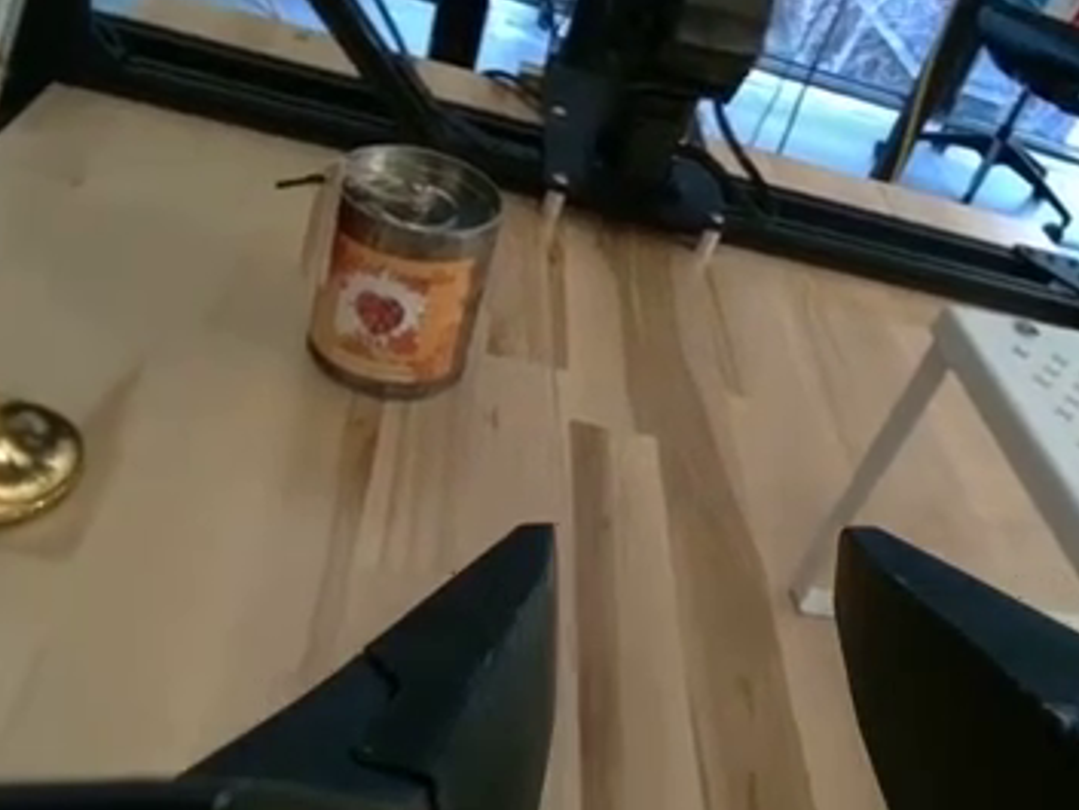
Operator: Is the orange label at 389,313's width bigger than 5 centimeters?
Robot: Yes
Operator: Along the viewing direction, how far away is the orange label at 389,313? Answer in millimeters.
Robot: Its depth is about 430 millimeters.
